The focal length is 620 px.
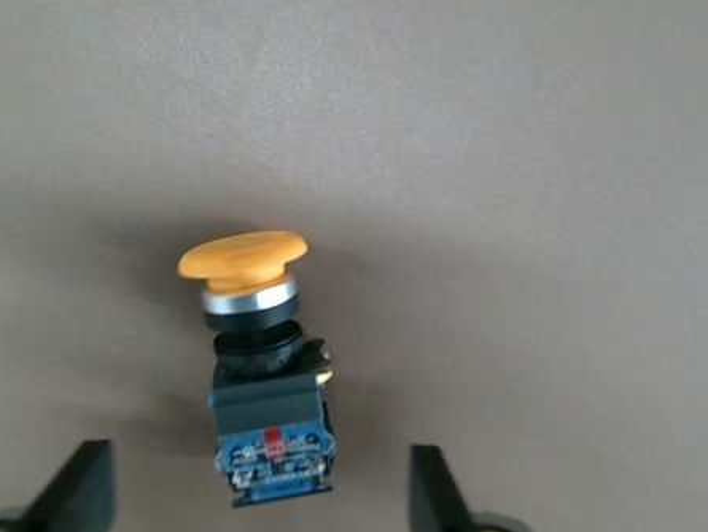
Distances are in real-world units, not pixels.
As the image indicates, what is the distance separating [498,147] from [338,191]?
2.17 inches

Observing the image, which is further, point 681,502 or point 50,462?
point 681,502

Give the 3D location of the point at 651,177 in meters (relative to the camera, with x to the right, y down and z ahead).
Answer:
(0.100, -0.030, 0.214)

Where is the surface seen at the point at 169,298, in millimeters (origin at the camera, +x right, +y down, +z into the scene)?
(-62, 11, 204)

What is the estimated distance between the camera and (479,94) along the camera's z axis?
20.3 cm

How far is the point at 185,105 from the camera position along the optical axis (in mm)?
193

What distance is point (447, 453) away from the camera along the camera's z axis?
224 millimetres

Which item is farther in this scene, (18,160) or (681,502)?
(681,502)

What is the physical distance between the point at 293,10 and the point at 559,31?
86 millimetres

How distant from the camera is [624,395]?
0.744ft

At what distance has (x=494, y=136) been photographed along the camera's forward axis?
0.206 metres

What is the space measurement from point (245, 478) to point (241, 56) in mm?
131

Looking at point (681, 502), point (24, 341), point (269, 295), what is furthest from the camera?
point (681, 502)

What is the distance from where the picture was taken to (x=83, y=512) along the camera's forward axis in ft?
0.428

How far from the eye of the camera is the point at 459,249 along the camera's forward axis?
0.693 ft

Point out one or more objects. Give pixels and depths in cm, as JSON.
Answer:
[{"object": "button", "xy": [253, 355], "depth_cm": 17.8}]

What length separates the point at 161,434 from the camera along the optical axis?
0.211m

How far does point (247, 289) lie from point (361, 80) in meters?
0.078
